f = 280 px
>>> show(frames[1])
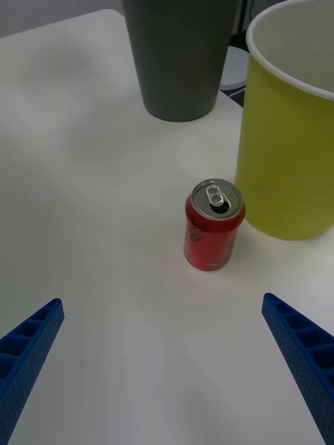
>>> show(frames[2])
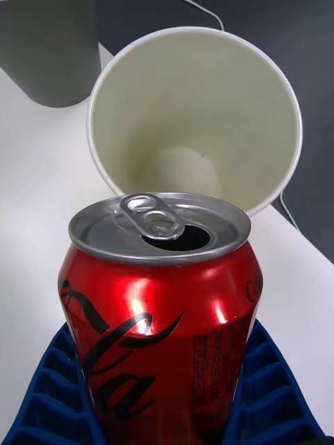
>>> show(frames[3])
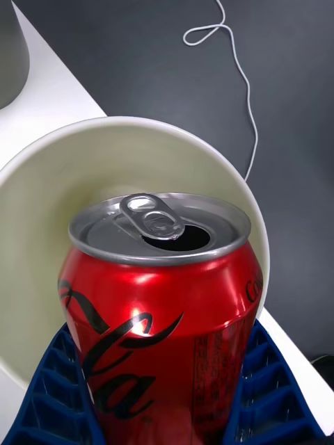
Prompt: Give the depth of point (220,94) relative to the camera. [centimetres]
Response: Depth: 124.0cm.

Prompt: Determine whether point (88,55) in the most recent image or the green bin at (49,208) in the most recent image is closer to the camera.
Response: The green bin at (49,208) in the most recent image is closest.

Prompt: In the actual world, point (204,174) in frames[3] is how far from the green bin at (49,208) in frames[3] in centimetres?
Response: Best guess: 14.3cm.

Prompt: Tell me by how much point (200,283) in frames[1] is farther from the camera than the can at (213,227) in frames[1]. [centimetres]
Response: Approximately 8.1cm.

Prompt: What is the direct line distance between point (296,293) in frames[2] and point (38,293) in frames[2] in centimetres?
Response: About 43.4cm apart.

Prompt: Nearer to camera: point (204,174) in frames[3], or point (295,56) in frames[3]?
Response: Point (204,174) in frames[3], it seems.

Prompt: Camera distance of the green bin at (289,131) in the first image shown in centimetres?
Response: About 25.2cm from the camera.

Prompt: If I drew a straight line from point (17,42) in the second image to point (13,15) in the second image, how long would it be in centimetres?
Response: Best guess: 4.2cm.

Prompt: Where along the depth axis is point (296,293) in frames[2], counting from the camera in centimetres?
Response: Looks like 46.9cm.

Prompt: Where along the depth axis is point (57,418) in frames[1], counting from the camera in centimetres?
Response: 27.1cm, roughly.

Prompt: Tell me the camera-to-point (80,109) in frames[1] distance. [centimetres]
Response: The depth is 57.9cm.

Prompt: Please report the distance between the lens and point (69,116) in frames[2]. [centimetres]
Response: 50.2cm or so.

